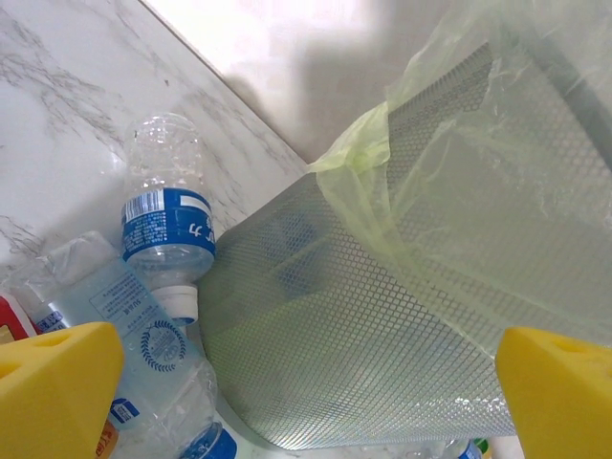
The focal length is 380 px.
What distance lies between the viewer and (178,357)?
8.42 inches

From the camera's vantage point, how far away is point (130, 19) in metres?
0.402

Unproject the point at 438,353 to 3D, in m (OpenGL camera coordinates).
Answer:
(0.066, -0.061, -0.183)

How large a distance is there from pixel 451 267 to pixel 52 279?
0.616 ft

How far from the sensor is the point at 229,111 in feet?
1.576

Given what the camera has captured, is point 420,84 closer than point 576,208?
No

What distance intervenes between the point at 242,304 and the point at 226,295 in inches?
0.76

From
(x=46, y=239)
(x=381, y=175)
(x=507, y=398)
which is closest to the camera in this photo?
(x=507, y=398)

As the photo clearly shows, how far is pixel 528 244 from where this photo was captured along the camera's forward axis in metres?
0.137

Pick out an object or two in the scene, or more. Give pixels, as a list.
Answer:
- clear blue-labelled bottle (167,225)

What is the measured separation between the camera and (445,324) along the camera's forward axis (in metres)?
0.174

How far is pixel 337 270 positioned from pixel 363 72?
0.367 metres

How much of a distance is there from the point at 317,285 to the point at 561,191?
0.428ft

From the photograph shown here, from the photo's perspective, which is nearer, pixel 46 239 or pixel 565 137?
pixel 565 137

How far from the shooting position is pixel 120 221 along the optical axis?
288 millimetres

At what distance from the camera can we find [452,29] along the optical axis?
18.9 cm

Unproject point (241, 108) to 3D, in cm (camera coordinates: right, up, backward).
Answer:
(-8.6, 16.2, -50.7)

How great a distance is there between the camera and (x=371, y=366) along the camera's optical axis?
20.6 cm
